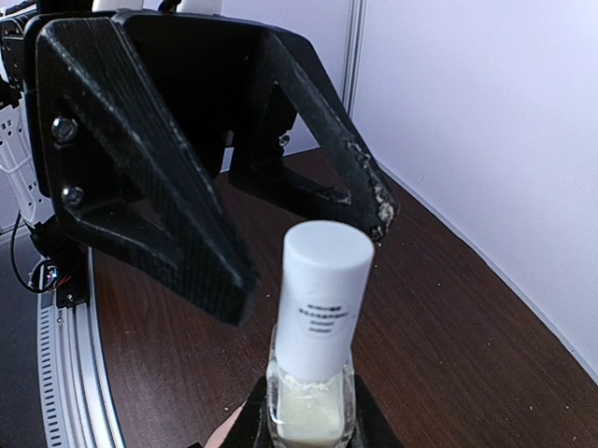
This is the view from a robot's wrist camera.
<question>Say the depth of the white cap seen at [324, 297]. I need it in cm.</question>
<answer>5.1</answer>
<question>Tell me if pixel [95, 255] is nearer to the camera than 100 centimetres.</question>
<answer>yes</answer>
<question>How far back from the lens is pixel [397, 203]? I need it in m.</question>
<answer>0.085</answer>
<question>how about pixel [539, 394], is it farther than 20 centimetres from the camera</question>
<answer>yes</answer>
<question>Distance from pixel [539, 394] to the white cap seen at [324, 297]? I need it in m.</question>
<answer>0.563</answer>
